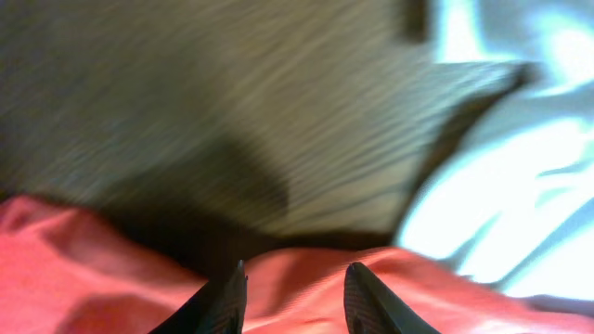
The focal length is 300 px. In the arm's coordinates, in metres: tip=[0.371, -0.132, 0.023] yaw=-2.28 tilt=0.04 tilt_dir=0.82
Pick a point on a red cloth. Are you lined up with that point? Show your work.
Red cloth: pixel (87, 284)
Where the gripper would land: (297, 217)
Error right in the picture ≈ -0.100 m
Error up in the picture ≈ -0.041 m
Picture right, in the arm's axes = (cos(yaw), sin(yaw)) = (cos(-2.28), sin(-2.28)) = (-0.651, -0.759)
Picture up, in the arm's axes = (-sin(yaw), cos(yaw)) = (0.759, -0.651)
Move = error right × picture right + error up × picture up = -0.100 × (-0.651, -0.759) + (-0.041) × (0.759, -0.651) = (0.034, 0.103) m
New position = tip + move = (0.371, -0.132) + (0.034, 0.103) = (0.405, -0.029) m
Distance to move = √(0.034² + 0.103²) = 0.108 m
Lined up (within 0.02 m)? 0.108 ≥ 0.02, so no
